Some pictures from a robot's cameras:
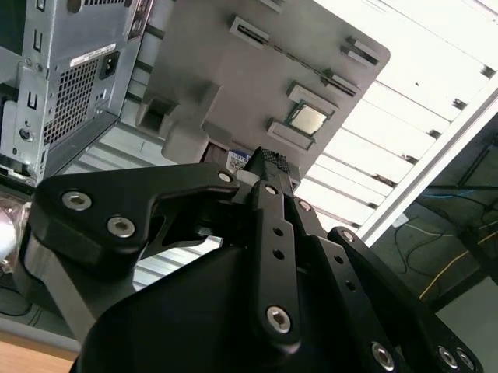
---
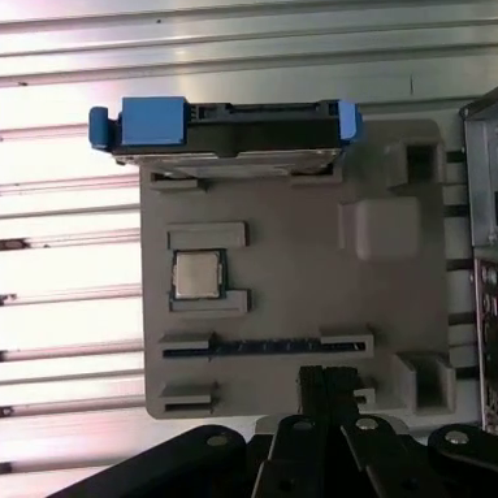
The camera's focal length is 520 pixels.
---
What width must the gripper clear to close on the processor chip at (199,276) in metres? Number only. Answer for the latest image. 0.034
